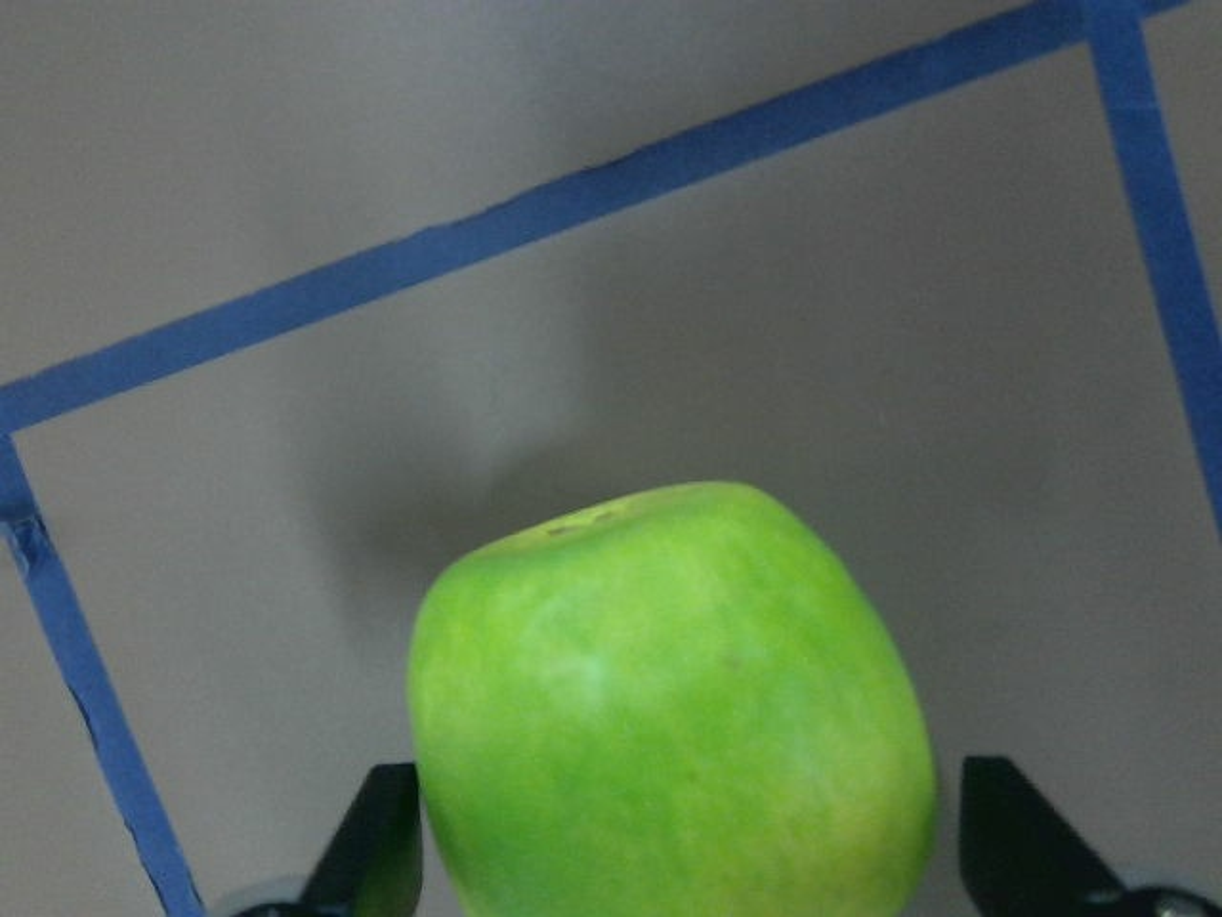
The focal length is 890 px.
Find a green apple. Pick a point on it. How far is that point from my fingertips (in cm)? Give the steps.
Where the fingertips would meet: pixel (684, 779), depth: about 16.0 cm
Green apple: pixel (669, 725), depth: about 12.7 cm
Ahead = object depth - fingertip depth = 12.7 - 16.0 = -3.3 cm
Right of the fingertips: about -0.5 cm
Down from the fingertips: about -2.0 cm
Straight-line distance = sqrt(ahead^2 + right^2 + down^2) = sqrt((-3.3)^2 + (-0.5)^2 + (-2.0)^2) = 3.9 cm
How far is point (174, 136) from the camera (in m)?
0.177
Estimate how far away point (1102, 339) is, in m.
0.174
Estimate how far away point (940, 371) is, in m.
0.176
